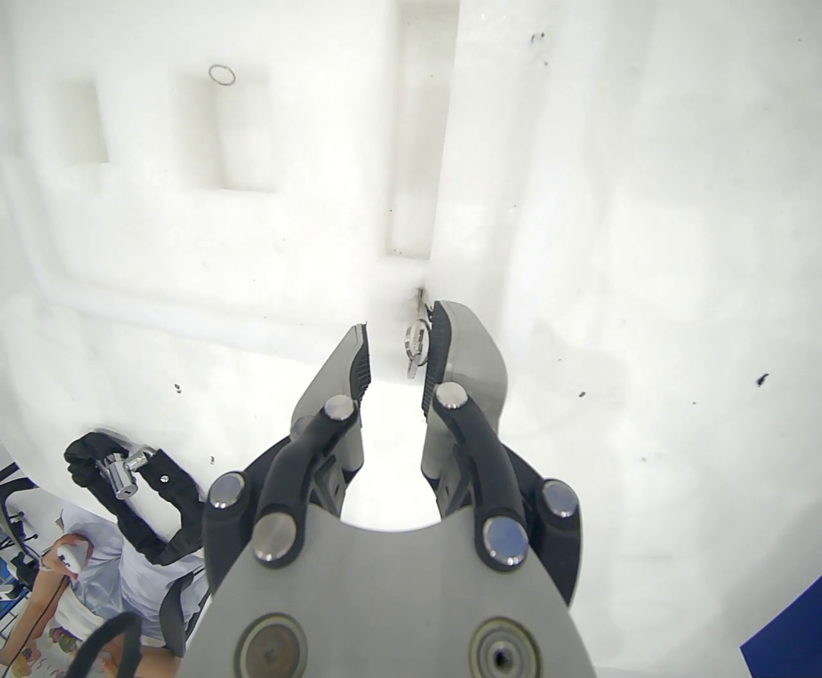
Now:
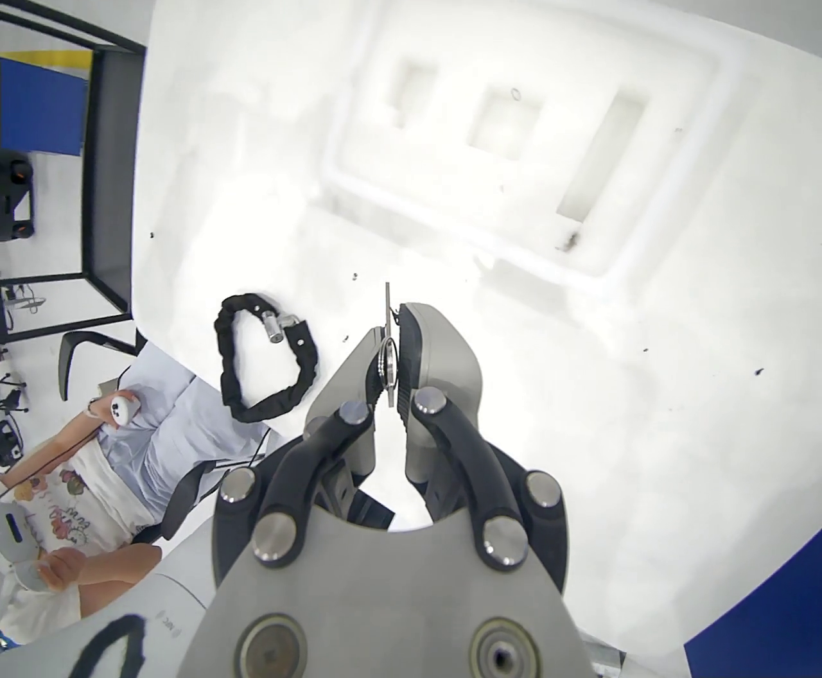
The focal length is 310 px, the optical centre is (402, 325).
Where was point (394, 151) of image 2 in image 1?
[110, 231]
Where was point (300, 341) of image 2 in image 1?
[164, 478]
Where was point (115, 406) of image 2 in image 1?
[62, 557]
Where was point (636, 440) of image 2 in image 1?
[613, 504]
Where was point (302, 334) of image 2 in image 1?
[163, 469]
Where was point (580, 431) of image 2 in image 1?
hidden
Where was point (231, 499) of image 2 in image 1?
on the gripper
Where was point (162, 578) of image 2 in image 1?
out of view
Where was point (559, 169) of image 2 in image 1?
[348, 184]
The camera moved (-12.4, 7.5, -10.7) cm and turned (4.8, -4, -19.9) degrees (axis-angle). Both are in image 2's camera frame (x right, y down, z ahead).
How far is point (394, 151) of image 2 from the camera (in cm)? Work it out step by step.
In image 1: (110, 231)
Lens distortion: too large to triangulate
Estimated depth ≈ 29.5 cm
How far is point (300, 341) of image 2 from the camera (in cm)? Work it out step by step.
In image 1: (164, 478)
Lens distortion: too large to triangulate
Estimated depth ≈ 41.9 cm
